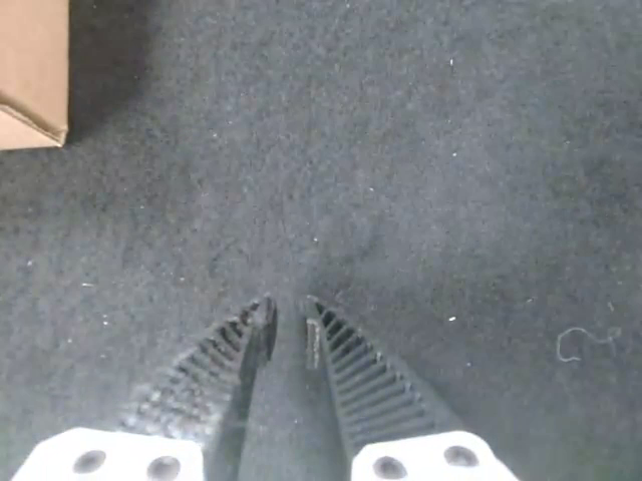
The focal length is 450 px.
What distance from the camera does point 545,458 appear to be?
13.4 centimetres

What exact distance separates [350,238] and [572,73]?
8.8 cm

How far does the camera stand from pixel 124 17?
0.152 m

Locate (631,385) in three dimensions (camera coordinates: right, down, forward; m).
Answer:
(0.094, 0.045, 0.135)

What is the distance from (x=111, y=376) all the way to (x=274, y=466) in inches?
2.18

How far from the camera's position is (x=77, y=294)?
0.139 metres

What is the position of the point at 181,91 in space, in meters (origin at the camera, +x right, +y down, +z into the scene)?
(-0.043, -0.046, 0.146)

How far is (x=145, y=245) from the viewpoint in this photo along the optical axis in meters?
0.141

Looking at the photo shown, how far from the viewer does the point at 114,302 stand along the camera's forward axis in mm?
139

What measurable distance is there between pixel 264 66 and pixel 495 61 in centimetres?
7.4

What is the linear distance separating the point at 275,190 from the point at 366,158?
3.1 centimetres

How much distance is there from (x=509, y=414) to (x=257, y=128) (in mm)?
116

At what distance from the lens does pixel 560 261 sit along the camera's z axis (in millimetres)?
140

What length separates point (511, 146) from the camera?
5.65 inches

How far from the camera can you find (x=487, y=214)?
0.466 feet

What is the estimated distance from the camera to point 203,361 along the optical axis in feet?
0.330

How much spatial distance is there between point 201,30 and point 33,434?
13.4 cm

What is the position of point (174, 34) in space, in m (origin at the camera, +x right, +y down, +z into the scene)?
(-0.046, -0.065, 0.148)
